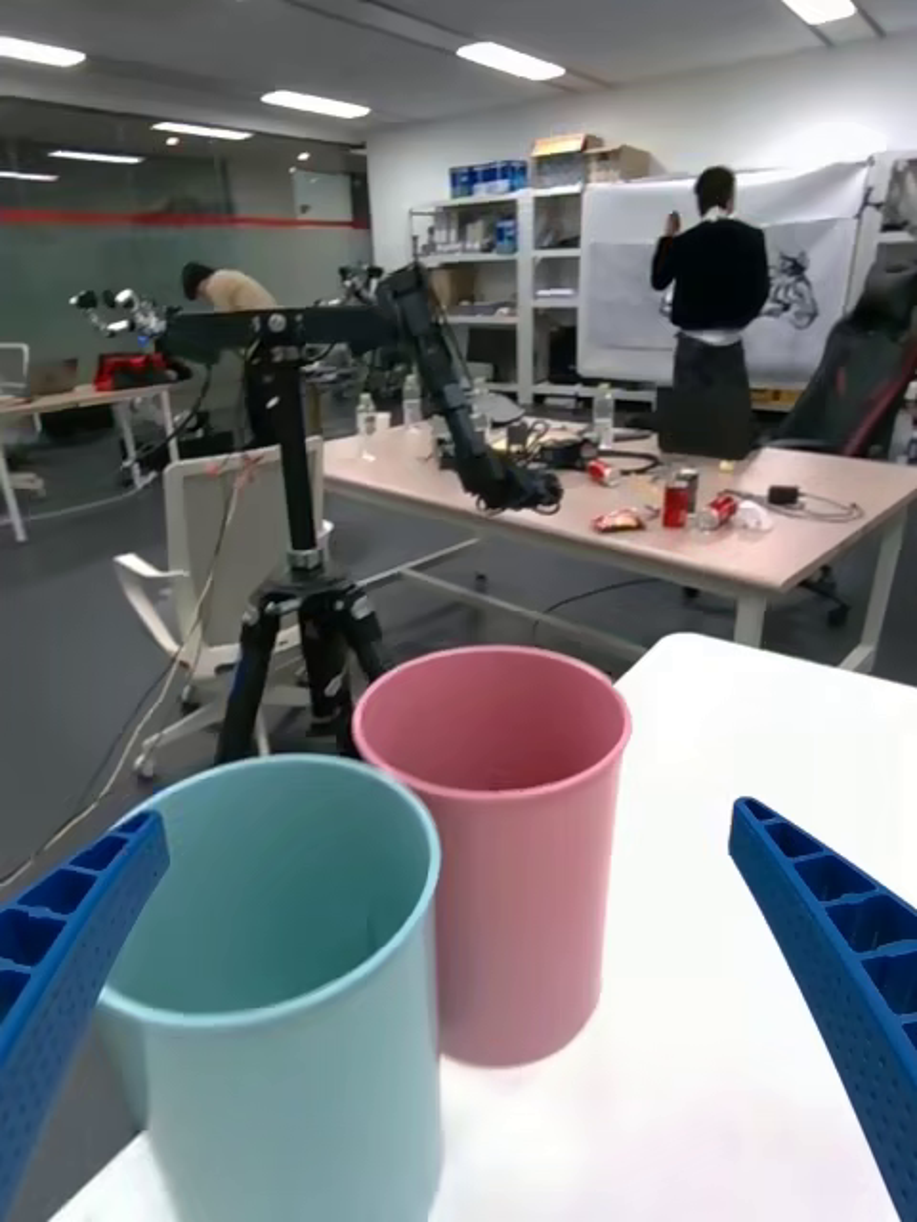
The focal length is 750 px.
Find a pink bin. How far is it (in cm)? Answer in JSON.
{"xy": [501, 841], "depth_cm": 38.7}
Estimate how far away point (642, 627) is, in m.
2.952
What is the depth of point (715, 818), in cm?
68.0
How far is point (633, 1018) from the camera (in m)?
0.503
